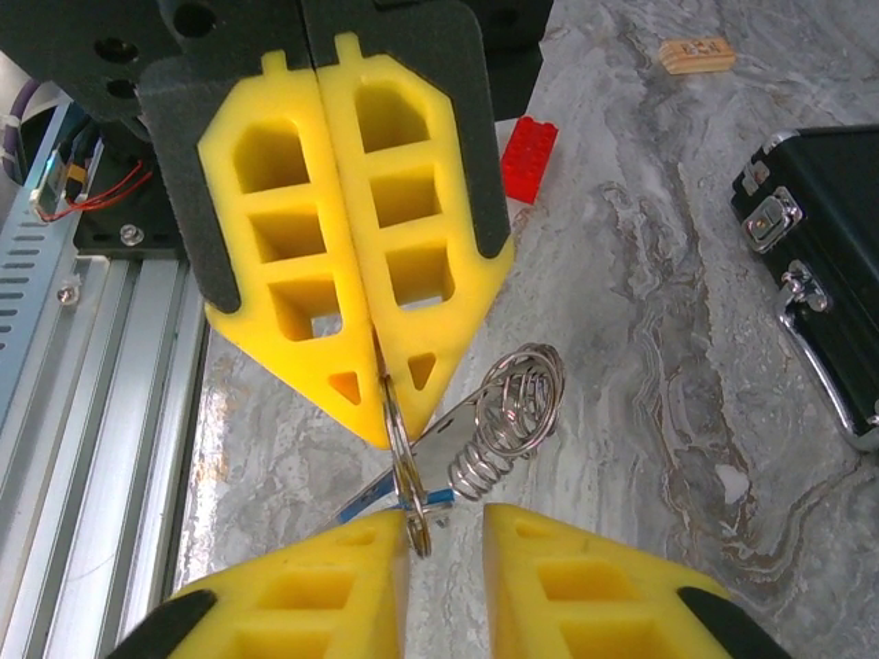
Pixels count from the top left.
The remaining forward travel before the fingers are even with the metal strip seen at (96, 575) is 107 mm.
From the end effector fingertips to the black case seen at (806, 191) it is 344 mm.
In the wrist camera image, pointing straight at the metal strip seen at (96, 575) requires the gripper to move down.
